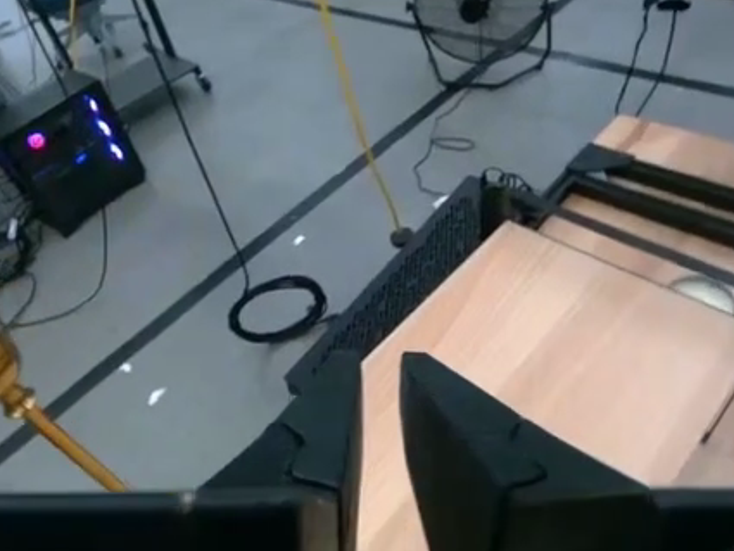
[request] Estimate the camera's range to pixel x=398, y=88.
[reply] 2680 mm.
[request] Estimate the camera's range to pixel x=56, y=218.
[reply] 2258 mm.
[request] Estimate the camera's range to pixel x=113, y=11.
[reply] 3694 mm.
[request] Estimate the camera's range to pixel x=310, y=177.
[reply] 2317 mm.
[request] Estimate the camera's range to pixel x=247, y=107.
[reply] 2790 mm.
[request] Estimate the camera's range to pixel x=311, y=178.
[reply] 2309 mm.
